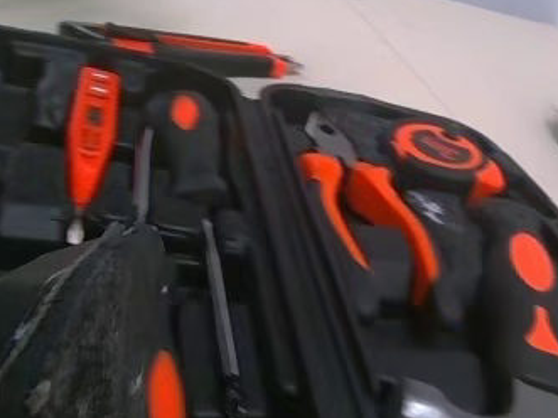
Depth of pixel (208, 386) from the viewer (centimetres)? about 18.7 centimetres
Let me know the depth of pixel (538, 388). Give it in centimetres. about 20.6 centimetres
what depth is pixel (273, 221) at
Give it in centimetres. about 24.0 centimetres
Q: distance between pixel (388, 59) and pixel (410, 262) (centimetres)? about 32.1 centimetres
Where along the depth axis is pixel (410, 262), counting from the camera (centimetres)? about 25.2 centimetres
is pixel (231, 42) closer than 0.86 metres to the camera yes
